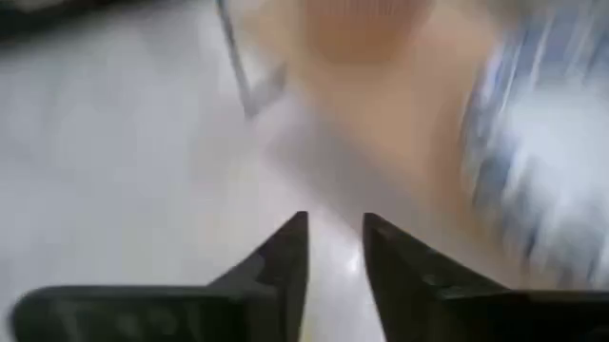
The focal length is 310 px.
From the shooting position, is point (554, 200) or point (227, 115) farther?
point (227, 115)

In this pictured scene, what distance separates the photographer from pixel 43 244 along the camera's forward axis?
364mm

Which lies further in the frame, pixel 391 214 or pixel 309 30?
pixel 391 214

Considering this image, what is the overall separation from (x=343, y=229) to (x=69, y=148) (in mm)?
382

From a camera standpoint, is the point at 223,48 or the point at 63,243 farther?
the point at 223,48

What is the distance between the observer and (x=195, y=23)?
50.1cm

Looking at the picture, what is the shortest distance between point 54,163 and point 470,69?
50.9 centimetres

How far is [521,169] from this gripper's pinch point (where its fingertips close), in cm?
15.2

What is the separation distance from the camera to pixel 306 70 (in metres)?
0.288

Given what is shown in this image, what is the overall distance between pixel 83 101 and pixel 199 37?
0.642ft

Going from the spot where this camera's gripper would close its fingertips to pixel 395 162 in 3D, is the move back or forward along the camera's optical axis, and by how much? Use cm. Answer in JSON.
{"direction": "forward", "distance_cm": 14.5}

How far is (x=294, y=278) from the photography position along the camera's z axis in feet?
0.232

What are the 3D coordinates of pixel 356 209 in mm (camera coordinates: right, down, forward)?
(64, 47, 389)

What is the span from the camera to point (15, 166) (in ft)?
1.314

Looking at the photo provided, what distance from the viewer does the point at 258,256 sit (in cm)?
7.1

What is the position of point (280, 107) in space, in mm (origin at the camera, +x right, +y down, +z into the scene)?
(-36, -93, 442)

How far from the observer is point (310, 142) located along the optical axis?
16.65 inches

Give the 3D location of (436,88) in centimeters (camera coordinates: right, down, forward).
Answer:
(12.0, -7.7, 28.0)

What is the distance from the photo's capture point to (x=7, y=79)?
45.3 centimetres

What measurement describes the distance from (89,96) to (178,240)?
0.864ft

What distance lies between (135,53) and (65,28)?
129 mm

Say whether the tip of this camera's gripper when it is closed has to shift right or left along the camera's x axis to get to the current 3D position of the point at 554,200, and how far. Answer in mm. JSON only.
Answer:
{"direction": "right", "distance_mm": 140}

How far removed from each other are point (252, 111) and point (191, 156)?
0.105 meters

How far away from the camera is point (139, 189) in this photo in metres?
0.393

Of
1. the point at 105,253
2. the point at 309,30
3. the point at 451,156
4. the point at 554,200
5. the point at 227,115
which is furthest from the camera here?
the point at 227,115

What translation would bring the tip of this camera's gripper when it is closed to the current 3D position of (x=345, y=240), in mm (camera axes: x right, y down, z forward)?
(39, 65, 265)

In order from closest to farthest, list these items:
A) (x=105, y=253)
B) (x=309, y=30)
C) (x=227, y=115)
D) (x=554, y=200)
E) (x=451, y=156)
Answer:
1. (x=554, y=200)
2. (x=451, y=156)
3. (x=309, y=30)
4. (x=105, y=253)
5. (x=227, y=115)
